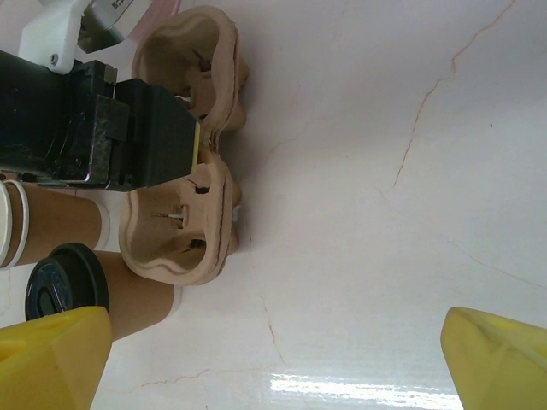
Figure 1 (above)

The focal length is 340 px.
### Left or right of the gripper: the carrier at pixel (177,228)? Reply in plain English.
Looks like left.

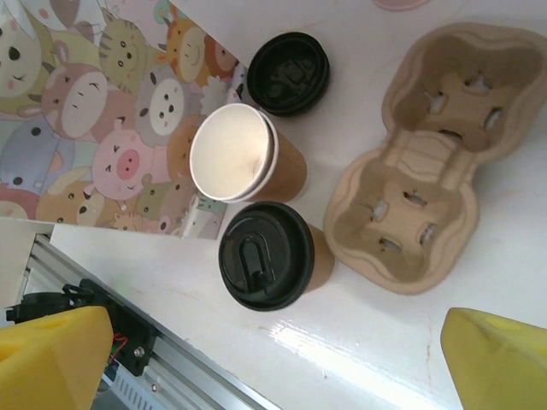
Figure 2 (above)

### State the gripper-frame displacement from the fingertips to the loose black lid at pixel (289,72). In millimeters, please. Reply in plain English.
Head 16 millimetres right, 37 millimetres up and 332 millimetres forward.

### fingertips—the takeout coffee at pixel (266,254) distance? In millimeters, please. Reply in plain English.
The gap is 162 millimetres.

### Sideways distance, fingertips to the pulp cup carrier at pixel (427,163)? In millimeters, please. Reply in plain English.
115 millimetres right, more or less.

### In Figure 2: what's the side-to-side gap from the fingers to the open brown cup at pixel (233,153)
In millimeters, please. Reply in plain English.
44 millimetres left, more or less.

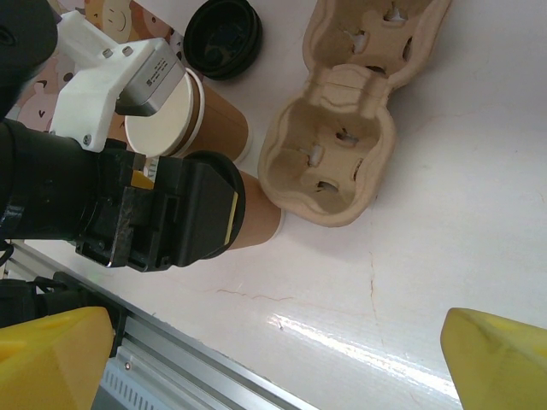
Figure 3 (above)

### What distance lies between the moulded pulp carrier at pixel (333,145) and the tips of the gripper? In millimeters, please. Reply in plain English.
I estimate 233 millimetres.

